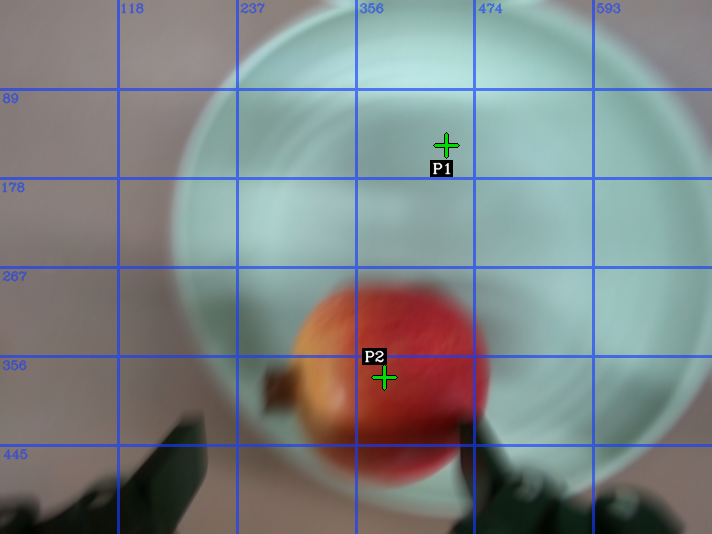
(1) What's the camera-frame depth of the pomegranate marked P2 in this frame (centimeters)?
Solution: Estimated at 15 centimeters.
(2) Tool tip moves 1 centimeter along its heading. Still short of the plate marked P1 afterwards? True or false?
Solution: true
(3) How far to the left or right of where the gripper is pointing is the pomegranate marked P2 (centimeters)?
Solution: 2 centimeters to the right or so.
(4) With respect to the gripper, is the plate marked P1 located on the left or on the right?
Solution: Right, judging by the image.
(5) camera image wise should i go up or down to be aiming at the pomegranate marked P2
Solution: Head up to aim at the pomegranate marked P2.
